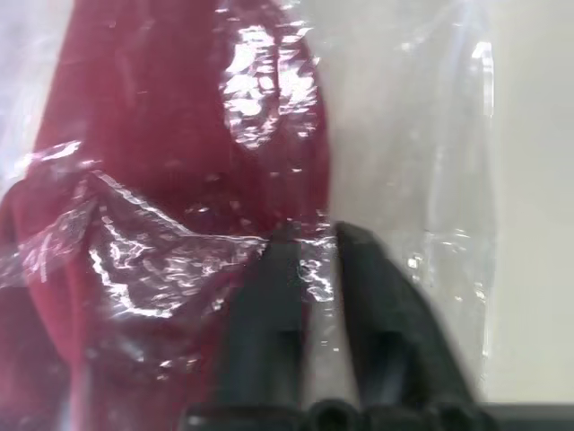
Which is further into the scene, point (x=189, y=319) or point (x=98, y=52)? point (x=98, y=52)
What's the 3D distance point (x=189, y=319) to point (x=317, y=97)? 2.8 in
Depth to point (x=316, y=170), please. 4.1 in
Checking: how far is point (x=317, y=97) from my camera right now? 4.1 in
Depth to point (x=289, y=132), please. 4.1 in
